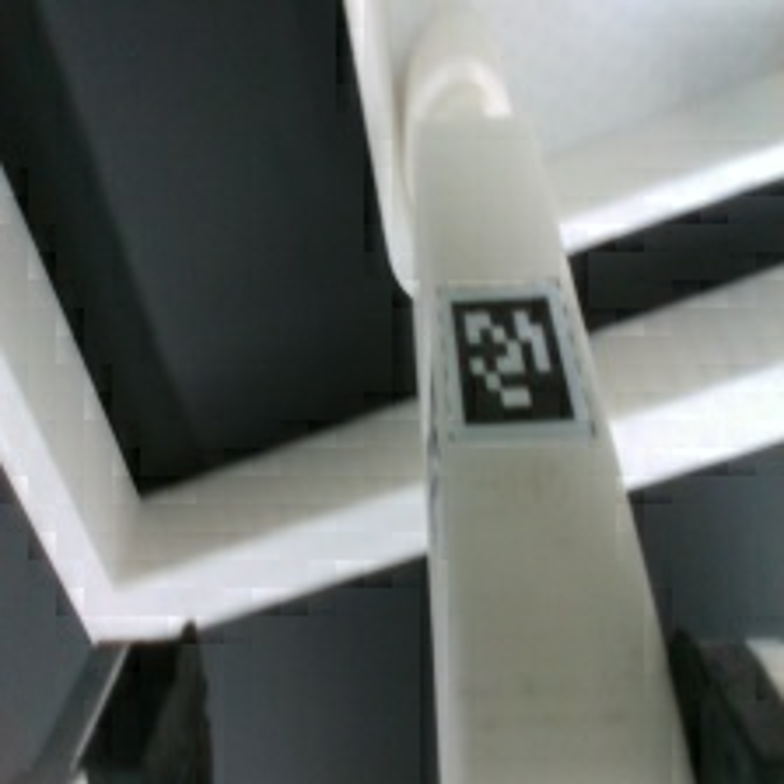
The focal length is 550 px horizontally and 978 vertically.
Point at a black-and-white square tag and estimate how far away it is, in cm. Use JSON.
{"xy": [512, 362], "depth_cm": 10.9}
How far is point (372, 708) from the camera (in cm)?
30.7
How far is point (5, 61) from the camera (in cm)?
19.0
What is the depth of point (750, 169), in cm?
16.4
